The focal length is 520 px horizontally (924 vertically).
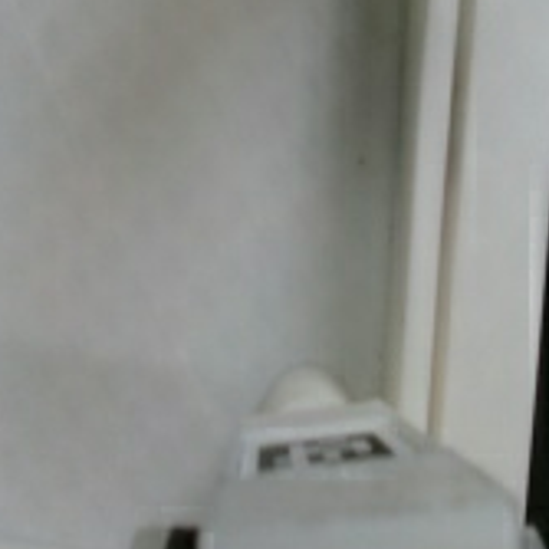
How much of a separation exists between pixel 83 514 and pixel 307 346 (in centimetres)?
6.8

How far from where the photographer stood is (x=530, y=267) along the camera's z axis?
0.373 feet

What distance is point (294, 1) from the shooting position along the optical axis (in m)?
0.140

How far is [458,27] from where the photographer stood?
11.3 centimetres

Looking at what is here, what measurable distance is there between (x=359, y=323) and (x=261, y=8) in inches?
2.17

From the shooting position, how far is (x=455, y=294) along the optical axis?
115mm

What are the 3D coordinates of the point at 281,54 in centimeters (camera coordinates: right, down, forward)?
(0.2, -3.3, 14.1)

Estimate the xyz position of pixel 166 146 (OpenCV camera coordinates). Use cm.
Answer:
(-2.9, -2.0, 14.3)

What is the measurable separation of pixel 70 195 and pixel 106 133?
14mm

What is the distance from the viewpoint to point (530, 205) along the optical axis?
0.371 ft

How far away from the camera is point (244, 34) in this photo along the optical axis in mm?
141

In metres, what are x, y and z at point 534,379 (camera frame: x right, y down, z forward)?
(0.059, 0.013, 0.115)

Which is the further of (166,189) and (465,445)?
(166,189)

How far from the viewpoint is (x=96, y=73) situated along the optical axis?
0.143m

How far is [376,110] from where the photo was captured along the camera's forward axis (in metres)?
0.140

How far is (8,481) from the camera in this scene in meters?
0.150

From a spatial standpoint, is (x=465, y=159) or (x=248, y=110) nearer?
(x=465, y=159)

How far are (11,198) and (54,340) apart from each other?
0.024 metres

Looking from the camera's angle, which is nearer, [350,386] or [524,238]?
[524,238]

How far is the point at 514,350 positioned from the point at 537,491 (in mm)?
42
